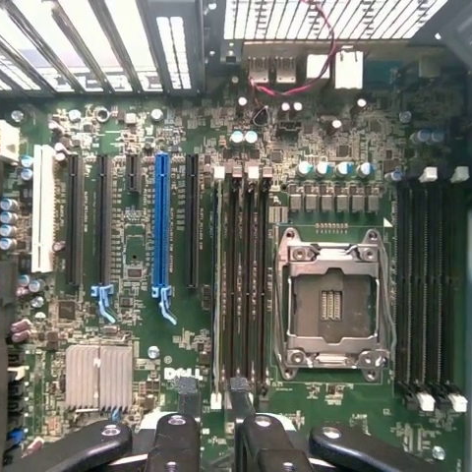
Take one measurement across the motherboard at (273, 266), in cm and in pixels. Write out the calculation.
True span ≈ 30.5 cm
Opposite edges: (20, 265), (462, 267)
Apparent span = sqrt((462 - 20)^2 + (267 - 265)^2) = 442 px
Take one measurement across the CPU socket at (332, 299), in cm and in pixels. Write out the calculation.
True span ≈ 8.4 cm
Opposite edges: (331, 368), (334, 243)
Apparent span = sqrt((334 - 331)^2 + (368 - 243)^2) = 125 px
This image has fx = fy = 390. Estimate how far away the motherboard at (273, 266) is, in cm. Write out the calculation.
Distance = focal length * true span / apparent span = 390 * 30.5 / 442 = 26.9 cm
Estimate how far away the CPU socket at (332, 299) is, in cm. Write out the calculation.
Distance = focal length * true span / apparent span = 390 * 8.4 / 125 = 26.2 cm
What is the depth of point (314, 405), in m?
0.26
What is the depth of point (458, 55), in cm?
21.6
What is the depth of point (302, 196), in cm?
26.6
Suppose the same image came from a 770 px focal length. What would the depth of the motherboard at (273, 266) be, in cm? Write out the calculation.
Distance = focal length * true span / apparent span = 770 * 30.5 / 442 = 53.1 cm
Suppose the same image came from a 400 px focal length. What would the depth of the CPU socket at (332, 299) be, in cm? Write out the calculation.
Distance = focal length * true span / apparent span = 400 * 8.4 / 125 = 26.9 cm
